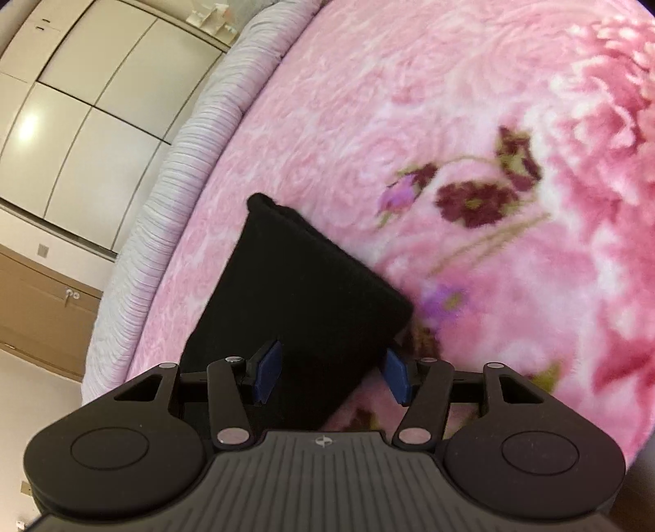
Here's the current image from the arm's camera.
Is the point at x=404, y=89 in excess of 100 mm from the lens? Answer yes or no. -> Yes
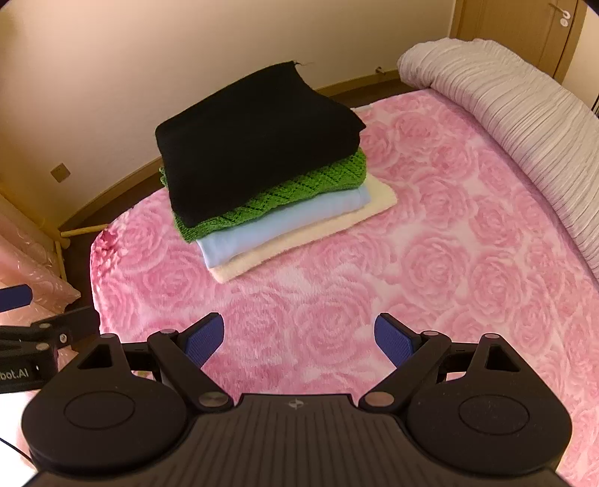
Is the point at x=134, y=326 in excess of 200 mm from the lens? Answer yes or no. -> Yes
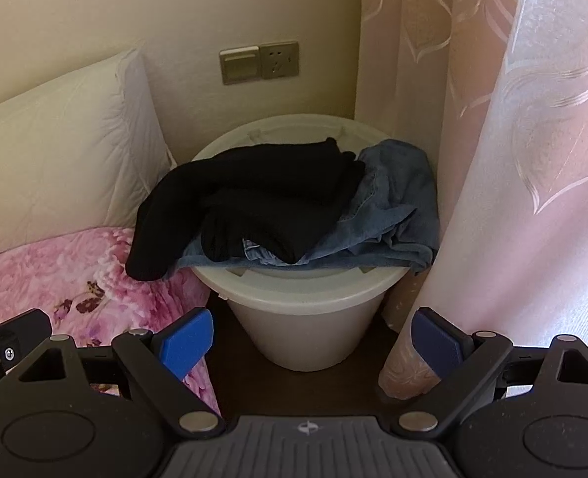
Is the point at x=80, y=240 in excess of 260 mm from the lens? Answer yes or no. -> Yes
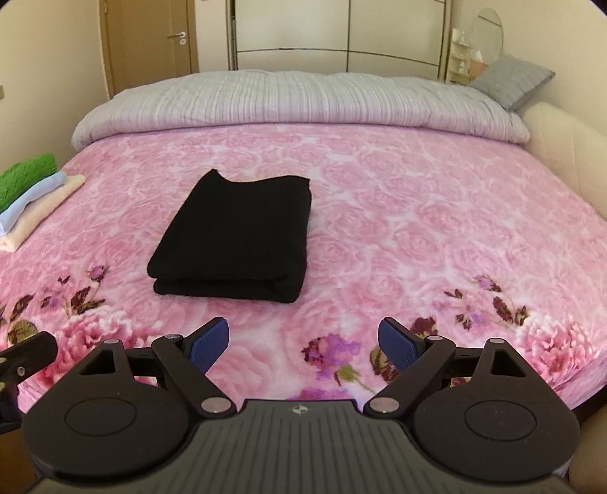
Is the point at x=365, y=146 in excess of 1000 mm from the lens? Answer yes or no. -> No
